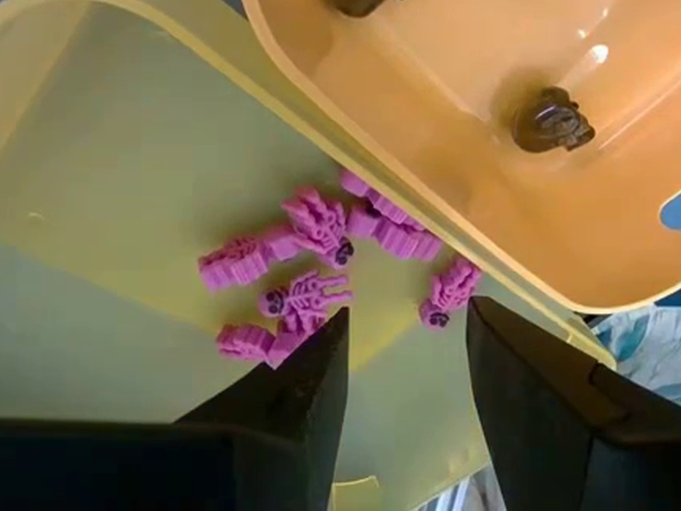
So if I just push forward from here, do I pass within 2 inches of the orange tray at pixel 629,38?
no

So if I just push forward from here, do I pass within 2 inches of the yellow tray at pixel 76,180?
no

would 0.9 inches of forward travel leave the gripper short of the yellow tray at pixel 76,180
yes

